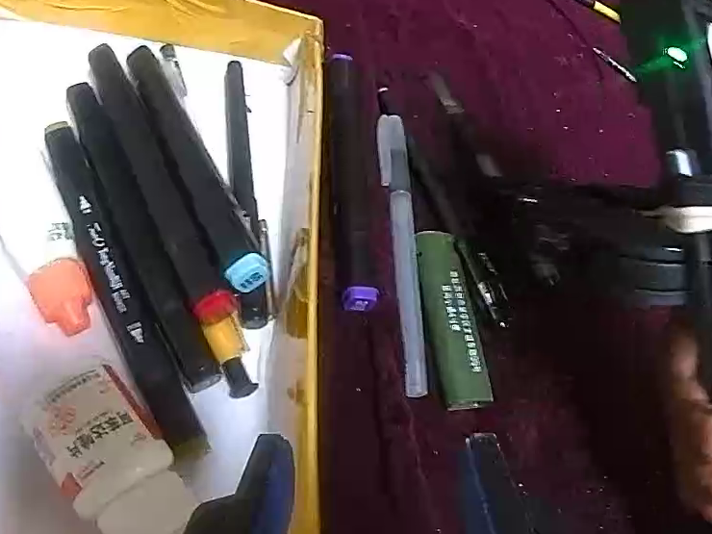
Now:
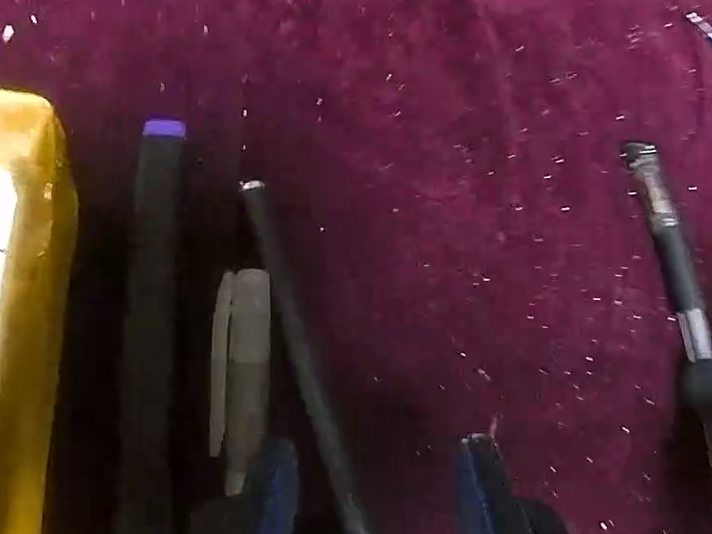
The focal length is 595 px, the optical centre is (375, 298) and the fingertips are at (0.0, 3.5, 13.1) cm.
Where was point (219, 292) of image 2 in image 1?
[379, 125]
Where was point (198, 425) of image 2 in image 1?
[374, 178]
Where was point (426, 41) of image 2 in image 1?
[452, 51]
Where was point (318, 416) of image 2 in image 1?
[433, 189]
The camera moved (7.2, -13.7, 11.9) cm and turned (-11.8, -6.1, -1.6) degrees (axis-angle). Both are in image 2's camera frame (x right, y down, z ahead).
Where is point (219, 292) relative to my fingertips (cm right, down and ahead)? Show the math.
Same point in image 1: (379, 125)
Lens distortion: small
With the camera's turn undone = (379, 125) rotated by (11.8, 6.1, 1.6) degrees = (453, -19)
Shift in y = -19 − 292 = -311 px
Pixels from centre = -19 − 298 = -317 px
Depth = (focal length × move down − pixels from centre × move ahead) ÷ shift = (595 × (-13.7) − (-317) × 11.9) ÷ (-311) = (-8151.5 − (-3772.3)) ÷ (-311) = -4379.2 ÷ (-311) = 14.1 cm
Right of the camera = (x − centre x) × depth ÷ focal length = (219 − 375) × 14.1 ÷ 595 = -3.7 cm
Down from the camera = (y − centre y) × depth ÷ focal length = (292 − 298) × 14.1 ÷ 595 = -0.1 cm
From the fingertips = (right, down, depth) − fingertips = (-3.7, -0.1, 14.1) − (0.0, 3.5, 13.1) = (-3.7, -3.6, 1.0) cm
Would the fingertips close on that exact spot? no
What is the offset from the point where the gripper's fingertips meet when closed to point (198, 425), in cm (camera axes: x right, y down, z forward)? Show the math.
Same point in image 1: (374, 178)
Lens distortion: small
With the camera's turn undone = (374, 178) rotated by (11.8, 6.1, 1.6) degrees = (445, 43)
Shift in y = 43 − 425 = -382 px
Pixels from centre = 43 − 298 = -255 px
Depth = (focal length × move down − pixels from centre × move ahead) ÷ shift = (595 × (-13.7) − (-255) × 11.9) ÷ (-382) = (-8151.5 − (-3034.5)) ÷ (-382) = -5117 ÷ (-382) = 13.4 cm
Right of the camera ≈ -4.2 cm
Down from the camera ≈ 3.0 cm
From the fingertips = (right, down, depth) − fingertips = (-4.2, 3.0, 13.4) − (0.0, 3.5, 13.1) = (-4.2, -0.5, 0.3) cm
Would the fingertips close on that exact spot? maybe
